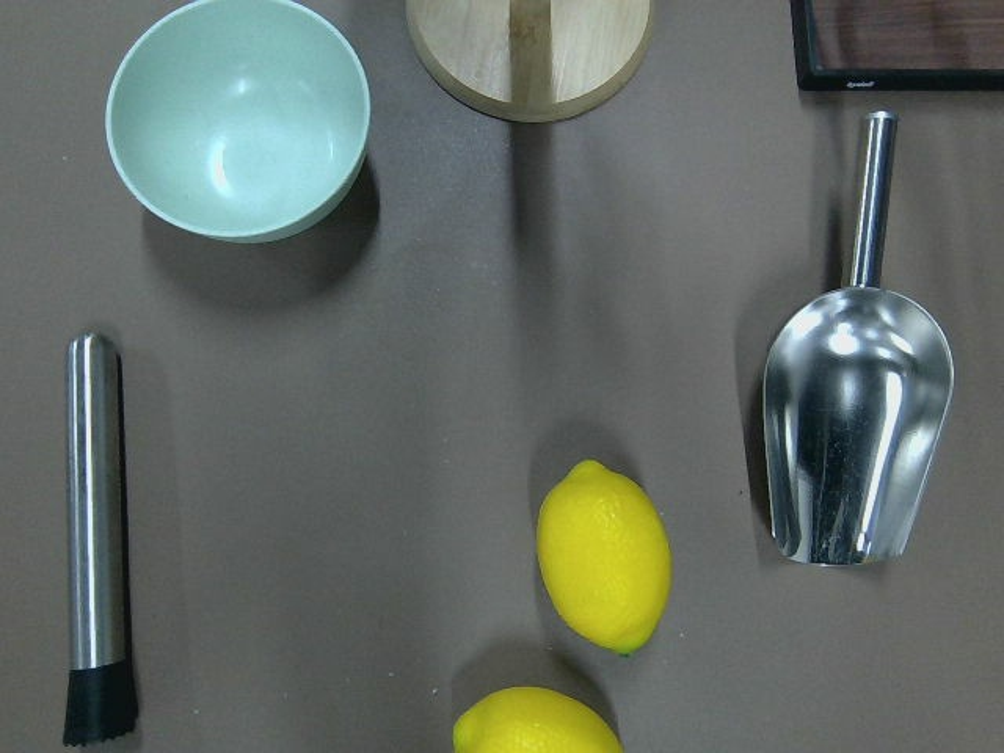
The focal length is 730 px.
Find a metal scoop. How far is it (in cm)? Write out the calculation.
Position in the image: (858, 375)
Endpoints: (790, 321), (952, 369)
Apparent size = √((952 - 790)² + (369 - 321)²) = 169 px
Physical size ≈ 8.7 cm
Distance from the camera = focal length × physical size / apparent size = 730 × 8.7 / 169 = 37.6 cm
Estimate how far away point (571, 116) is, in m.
0.434
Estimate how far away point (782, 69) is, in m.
0.442
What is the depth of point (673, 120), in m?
0.435
